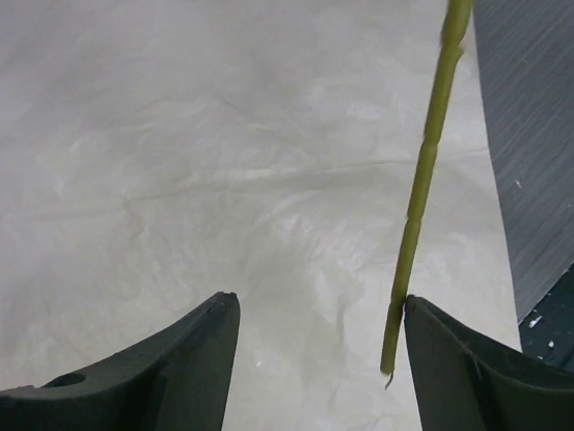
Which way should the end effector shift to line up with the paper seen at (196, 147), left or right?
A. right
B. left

B

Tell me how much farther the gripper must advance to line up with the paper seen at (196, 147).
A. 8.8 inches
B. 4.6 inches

A

